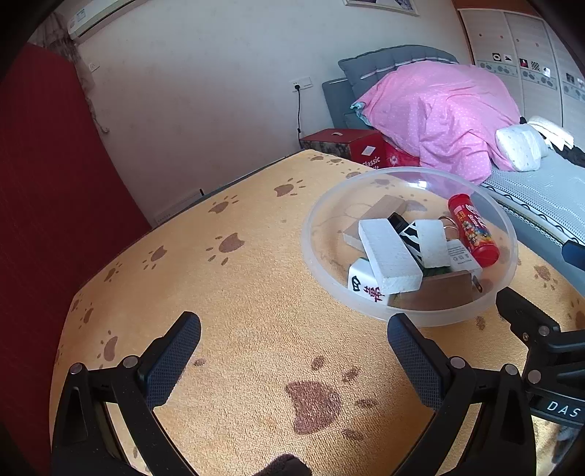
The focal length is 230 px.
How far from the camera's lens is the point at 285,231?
29.2 cm

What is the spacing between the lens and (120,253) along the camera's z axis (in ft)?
1.438

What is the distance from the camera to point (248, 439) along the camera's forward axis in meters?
0.119

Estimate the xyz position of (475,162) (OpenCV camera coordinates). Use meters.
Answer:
(0.802, -0.379, 0.691)

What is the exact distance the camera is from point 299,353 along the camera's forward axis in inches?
6.56

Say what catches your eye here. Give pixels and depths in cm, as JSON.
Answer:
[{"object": "white foam block", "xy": [389, 256], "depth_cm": 15.5}, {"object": "paw-print tablecloth", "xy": [256, 293], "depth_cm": 22.8}, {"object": "mahjong tile", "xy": [362, 285], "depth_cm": 17.3}]

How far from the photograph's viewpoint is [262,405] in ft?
0.458

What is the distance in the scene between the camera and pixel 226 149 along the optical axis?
4.475 ft

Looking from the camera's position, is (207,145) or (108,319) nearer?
(108,319)

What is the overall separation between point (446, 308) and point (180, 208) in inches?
63.90

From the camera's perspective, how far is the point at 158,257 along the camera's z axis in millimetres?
350

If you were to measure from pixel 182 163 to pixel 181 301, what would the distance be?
1356 millimetres

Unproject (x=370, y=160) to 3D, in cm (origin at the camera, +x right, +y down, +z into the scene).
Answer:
(44.3, -50.6, 117.4)

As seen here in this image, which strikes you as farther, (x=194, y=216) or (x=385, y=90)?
(x=385, y=90)

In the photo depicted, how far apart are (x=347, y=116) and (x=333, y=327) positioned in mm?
1570

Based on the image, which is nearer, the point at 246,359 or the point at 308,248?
the point at 246,359

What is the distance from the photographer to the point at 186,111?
113.3 centimetres

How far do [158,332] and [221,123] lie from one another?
1423 mm
